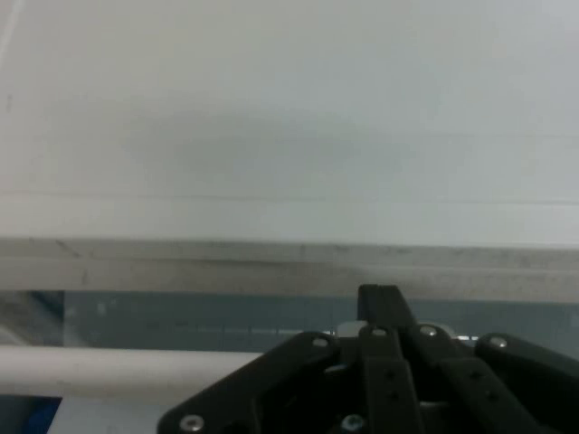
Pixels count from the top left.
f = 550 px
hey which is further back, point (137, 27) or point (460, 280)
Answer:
The more distant is point (137, 27).
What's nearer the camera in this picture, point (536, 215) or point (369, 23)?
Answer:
Pretty sure it's point (536, 215).
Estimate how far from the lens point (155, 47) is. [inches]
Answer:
Roughly 11.5 inches.
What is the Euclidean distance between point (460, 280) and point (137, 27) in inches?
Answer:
The distance is about 8.4 inches.
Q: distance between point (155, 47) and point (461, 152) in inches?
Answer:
Straight line: 6.5 inches.
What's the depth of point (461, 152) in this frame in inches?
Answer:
It's roughly 9.9 inches from the lens.
